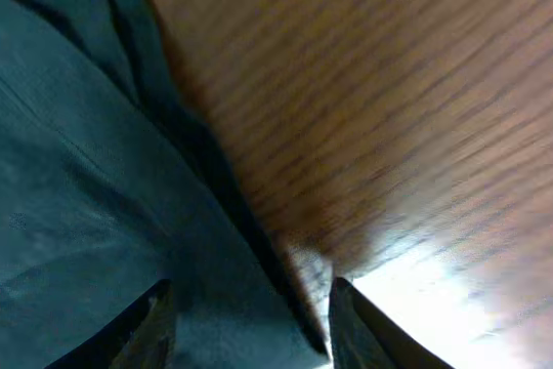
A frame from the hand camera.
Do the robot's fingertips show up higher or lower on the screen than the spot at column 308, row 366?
higher
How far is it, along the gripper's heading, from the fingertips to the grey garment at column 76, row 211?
about 1.7 centimetres
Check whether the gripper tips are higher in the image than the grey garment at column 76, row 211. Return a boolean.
false
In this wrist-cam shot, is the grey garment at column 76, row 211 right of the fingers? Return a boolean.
false
